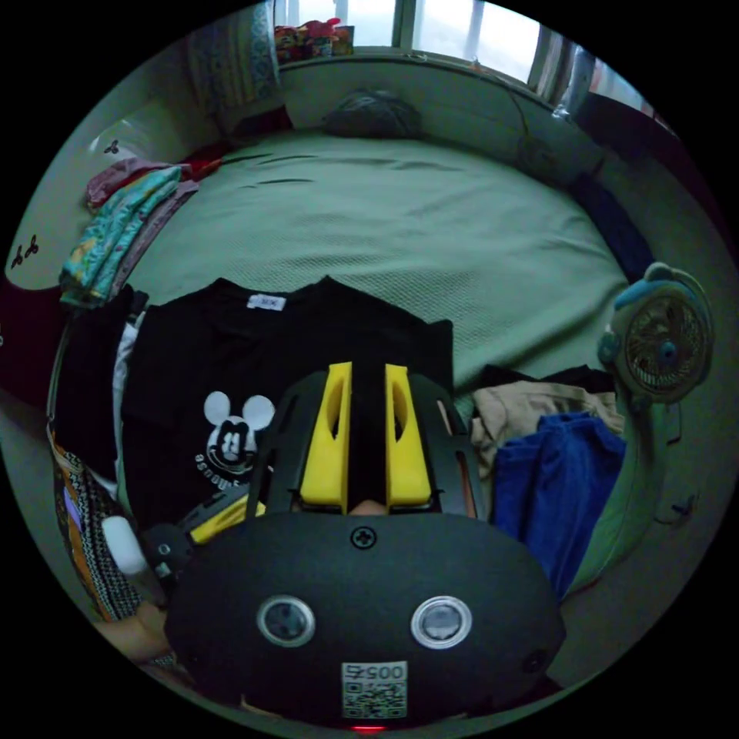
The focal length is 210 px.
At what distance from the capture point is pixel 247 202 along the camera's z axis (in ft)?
1.299

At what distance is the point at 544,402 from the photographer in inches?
8.60

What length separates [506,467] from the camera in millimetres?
184

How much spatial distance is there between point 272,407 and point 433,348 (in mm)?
216

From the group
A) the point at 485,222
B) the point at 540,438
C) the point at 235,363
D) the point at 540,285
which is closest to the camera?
the point at 540,438

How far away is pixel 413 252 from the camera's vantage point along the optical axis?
0.335m

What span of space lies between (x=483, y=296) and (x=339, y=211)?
33.7cm

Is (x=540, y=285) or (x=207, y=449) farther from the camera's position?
(x=540, y=285)

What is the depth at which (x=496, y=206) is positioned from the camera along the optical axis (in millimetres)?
425

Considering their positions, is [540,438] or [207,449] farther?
[207,449]

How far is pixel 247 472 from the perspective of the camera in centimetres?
23.8

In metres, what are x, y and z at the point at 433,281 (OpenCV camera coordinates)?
(0.095, -0.147, 0.314)

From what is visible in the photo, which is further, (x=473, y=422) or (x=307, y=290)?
(x=307, y=290)

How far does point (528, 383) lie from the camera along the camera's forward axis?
0.228 metres

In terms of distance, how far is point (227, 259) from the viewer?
12.89 inches

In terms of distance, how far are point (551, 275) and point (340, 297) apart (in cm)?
45.8

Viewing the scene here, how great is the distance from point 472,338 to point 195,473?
1.458 feet

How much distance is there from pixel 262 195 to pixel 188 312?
15.18 inches

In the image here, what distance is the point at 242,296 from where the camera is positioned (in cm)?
29.6

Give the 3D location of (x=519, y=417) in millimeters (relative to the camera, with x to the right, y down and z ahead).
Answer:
(160, 47, 201)

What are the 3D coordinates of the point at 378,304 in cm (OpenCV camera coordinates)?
(0.8, -10.0, 29.7)

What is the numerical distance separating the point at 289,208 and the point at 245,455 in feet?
1.629

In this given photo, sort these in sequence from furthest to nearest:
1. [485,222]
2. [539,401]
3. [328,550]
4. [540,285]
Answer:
[485,222], [540,285], [539,401], [328,550]
